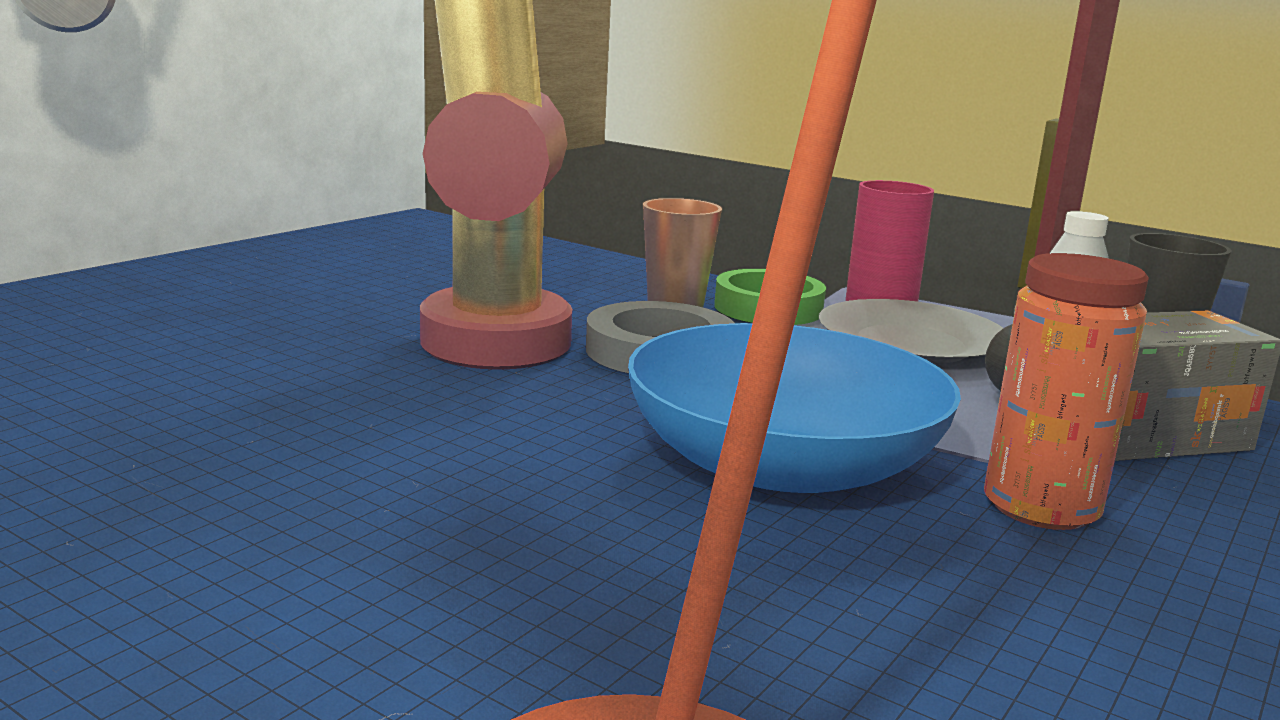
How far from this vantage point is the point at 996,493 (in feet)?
2.062

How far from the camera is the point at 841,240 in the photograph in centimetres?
430.0

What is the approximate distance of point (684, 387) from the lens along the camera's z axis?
72.7 cm

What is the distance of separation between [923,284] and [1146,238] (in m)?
2.943

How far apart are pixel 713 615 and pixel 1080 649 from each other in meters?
0.251

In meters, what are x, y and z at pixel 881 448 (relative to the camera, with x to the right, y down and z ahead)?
(0.128, 0.047, 0.585)

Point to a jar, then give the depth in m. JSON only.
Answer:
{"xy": [1065, 389], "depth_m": 0.586}

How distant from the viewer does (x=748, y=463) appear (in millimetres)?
326

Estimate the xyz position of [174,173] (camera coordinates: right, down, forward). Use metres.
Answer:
(-0.443, -0.177, 1.051)

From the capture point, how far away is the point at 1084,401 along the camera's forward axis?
586 millimetres

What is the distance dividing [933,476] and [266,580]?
389mm

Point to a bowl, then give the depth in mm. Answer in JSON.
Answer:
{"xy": [807, 402], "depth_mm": 743}

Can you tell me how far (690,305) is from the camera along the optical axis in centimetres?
90.3

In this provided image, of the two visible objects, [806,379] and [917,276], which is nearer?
[806,379]

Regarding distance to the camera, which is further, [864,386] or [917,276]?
[917,276]

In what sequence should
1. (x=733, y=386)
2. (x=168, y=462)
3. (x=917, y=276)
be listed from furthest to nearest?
(x=917, y=276) > (x=733, y=386) > (x=168, y=462)

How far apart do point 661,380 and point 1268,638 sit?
0.362 meters

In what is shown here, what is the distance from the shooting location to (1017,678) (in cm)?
48.1

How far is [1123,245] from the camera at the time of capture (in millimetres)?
4505
